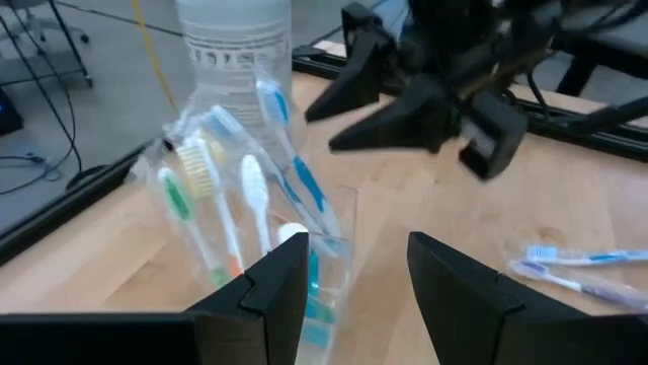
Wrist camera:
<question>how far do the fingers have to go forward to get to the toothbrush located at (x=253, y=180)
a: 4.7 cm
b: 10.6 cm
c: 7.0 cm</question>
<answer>c: 7.0 cm</answer>
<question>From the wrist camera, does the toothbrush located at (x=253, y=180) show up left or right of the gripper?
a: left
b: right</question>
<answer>a: left</answer>
